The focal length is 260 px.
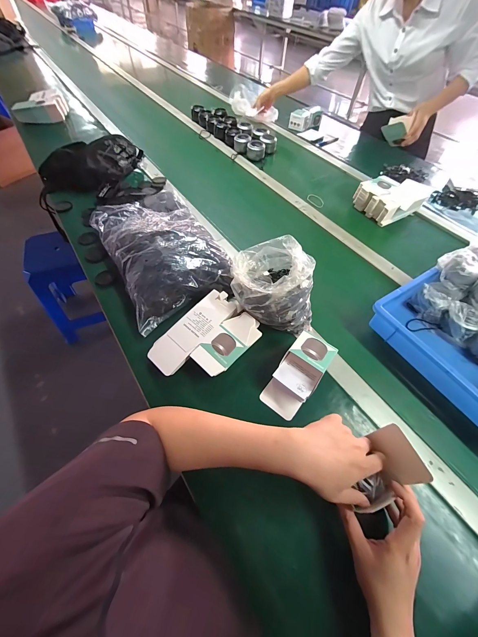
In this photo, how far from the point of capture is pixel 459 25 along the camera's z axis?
88.2 centimetres

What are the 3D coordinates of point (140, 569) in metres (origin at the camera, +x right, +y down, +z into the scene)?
(-0.075, 0.191, 0.198)

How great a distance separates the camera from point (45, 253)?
1.182 metres

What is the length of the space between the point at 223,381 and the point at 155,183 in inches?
31.54

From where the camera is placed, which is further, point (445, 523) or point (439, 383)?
point (439, 383)

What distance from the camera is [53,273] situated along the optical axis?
3.909 feet

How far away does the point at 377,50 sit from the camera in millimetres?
1048

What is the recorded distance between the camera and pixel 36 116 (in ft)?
3.920

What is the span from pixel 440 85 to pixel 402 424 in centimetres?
141.4

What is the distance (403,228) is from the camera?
0.871 m

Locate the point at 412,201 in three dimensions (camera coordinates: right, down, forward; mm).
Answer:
(568, -383, 849)

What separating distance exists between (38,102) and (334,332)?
1.607 m

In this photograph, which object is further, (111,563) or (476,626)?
(476,626)

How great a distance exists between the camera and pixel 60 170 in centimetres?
94.7

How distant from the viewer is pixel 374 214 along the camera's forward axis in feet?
2.916

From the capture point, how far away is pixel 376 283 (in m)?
0.725

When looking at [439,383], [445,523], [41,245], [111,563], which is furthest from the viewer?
[41,245]

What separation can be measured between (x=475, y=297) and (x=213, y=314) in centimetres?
60.1

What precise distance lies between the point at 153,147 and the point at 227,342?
1285 millimetres

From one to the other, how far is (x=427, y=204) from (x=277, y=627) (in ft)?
4.144

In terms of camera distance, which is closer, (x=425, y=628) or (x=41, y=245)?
(x=425, y=628)

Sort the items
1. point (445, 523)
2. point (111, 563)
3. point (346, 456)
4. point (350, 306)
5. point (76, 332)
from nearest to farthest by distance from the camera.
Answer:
point (111, 563), point (346, 456), point (445, 523), point (350, 306), point (76, 332)

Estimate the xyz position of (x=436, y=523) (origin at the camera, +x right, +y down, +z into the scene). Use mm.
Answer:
(306, 318, 403)
